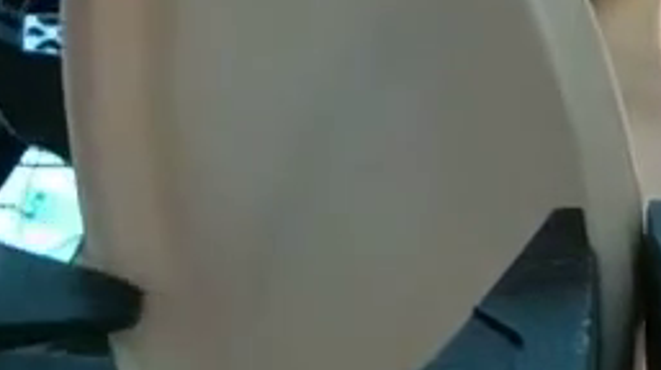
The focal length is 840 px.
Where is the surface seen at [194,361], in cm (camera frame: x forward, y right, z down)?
(23.7, -3.3, 4.5)

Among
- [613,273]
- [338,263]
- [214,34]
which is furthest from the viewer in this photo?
[214,34]

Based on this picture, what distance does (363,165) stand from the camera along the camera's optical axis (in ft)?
0.568

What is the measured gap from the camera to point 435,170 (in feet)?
0.493

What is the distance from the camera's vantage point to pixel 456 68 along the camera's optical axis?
0.455ft

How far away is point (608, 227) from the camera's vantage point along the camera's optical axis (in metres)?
0.090

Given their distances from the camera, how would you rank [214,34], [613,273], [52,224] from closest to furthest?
[613,273], [214,34], [52,224]

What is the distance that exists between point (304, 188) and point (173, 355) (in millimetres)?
70

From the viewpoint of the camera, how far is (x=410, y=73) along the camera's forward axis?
5.99 inches

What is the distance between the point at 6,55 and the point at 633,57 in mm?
353

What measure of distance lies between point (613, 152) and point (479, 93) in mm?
44

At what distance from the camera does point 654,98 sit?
41.1cm

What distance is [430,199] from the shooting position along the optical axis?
0.503 ft

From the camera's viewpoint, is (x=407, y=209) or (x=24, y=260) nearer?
(x=407, y=209)

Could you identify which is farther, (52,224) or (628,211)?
(52,224)

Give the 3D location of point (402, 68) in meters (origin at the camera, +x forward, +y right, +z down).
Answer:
(0.154, 0.013, -0.022)

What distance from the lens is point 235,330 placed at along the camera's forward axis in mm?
229

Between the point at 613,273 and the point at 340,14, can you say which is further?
the point at 340,14

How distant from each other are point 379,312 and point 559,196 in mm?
69

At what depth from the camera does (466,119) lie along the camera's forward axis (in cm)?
13.8

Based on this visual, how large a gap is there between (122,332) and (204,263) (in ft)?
0.097

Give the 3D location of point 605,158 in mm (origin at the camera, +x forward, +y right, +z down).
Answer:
(91, 31, -3)

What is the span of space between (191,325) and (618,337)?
0.540ft
